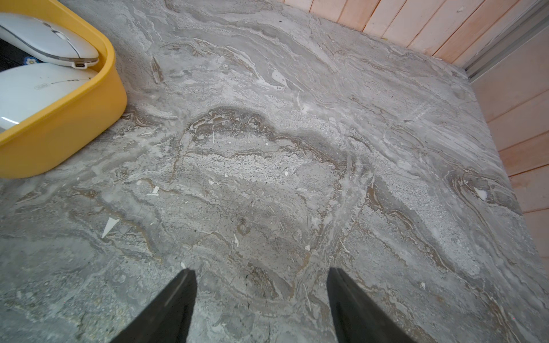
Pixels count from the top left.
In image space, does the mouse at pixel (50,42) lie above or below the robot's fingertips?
above
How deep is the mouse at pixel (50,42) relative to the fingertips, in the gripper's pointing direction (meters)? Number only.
0.151
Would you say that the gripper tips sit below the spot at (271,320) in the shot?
no
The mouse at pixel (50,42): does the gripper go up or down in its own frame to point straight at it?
up
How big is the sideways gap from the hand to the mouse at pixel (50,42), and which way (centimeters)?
left: 20.7
